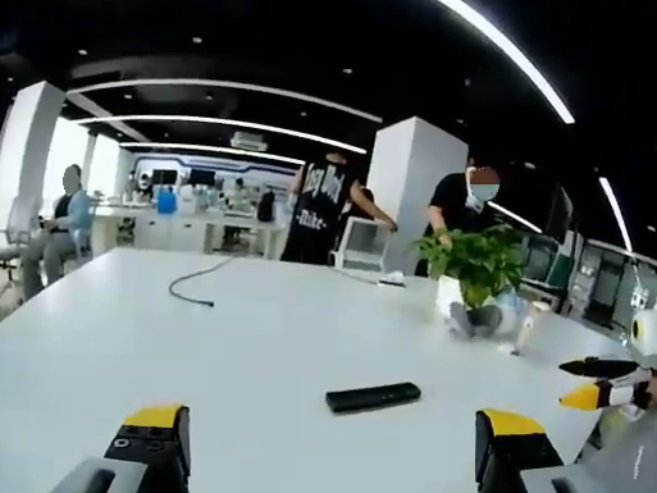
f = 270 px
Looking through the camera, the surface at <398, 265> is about 321 centimeters away.
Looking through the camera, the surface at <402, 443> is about 26 centimeters away.
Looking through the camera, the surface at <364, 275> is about 121 centimeters away.
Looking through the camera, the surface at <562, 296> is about 133 centimeters away.
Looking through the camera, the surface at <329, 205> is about 220 centimeters away.
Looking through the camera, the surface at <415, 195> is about 320 centimeters away.
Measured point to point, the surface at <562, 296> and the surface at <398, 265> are 203 centimeters apart.
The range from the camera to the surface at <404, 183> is 315 centimeters.
